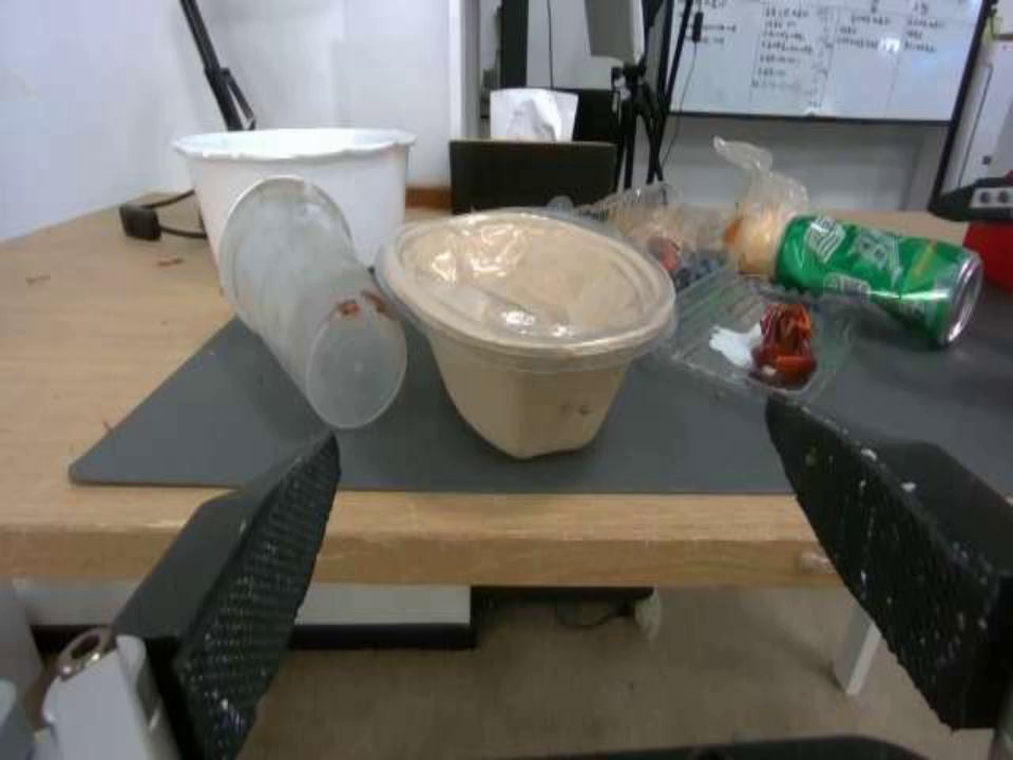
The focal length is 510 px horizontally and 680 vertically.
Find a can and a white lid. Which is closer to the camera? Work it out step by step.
Can: at (927, 281), depth ≈ 39.4 cm
White lid: at (539, 291), depth ≈ 35.1 cm
Comparison: 35.1 < 39.4
Answer: white lid
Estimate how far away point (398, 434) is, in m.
0.305
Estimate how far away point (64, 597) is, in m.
1.036
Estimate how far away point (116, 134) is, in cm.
78.2
